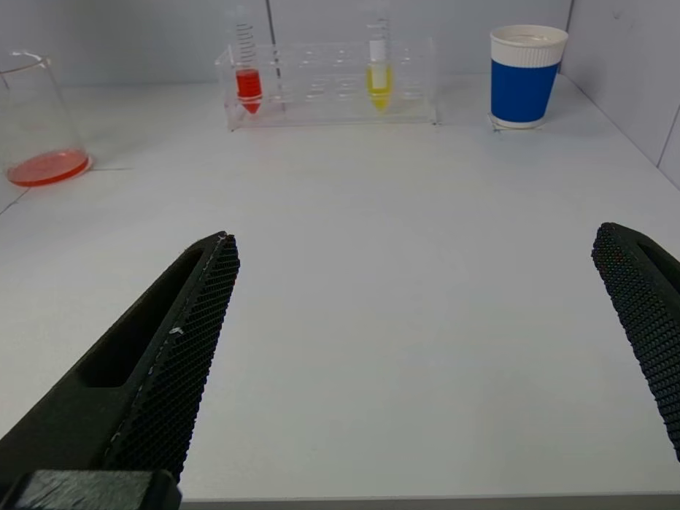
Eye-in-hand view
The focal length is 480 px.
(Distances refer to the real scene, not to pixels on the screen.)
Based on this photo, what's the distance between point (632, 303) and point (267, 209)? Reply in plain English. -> About 34.1 cm, straight-line.
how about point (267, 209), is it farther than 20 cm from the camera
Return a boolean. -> True
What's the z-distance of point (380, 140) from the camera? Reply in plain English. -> Its depth is about 50.8 cm.
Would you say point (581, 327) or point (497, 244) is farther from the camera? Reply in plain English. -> Point (497, 244), it's more distant.
